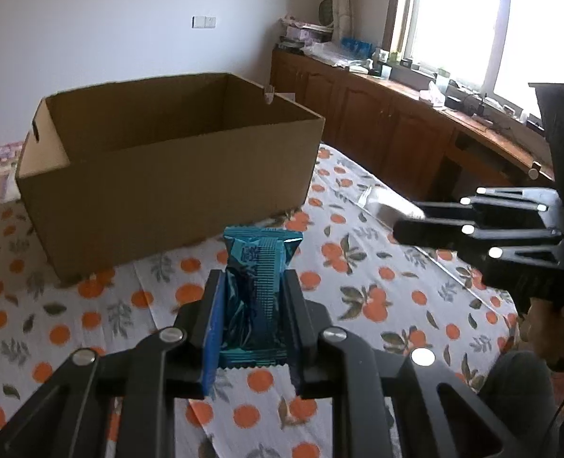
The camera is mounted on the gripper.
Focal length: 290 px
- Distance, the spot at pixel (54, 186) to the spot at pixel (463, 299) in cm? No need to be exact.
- 43 cm
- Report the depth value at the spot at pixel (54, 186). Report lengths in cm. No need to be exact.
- 17 cm
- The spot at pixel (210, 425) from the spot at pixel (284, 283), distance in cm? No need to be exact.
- 14 cm
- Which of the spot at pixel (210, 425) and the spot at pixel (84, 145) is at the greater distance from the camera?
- The spot at pixel (84, 145)
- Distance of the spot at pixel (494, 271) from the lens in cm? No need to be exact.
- 11 cm
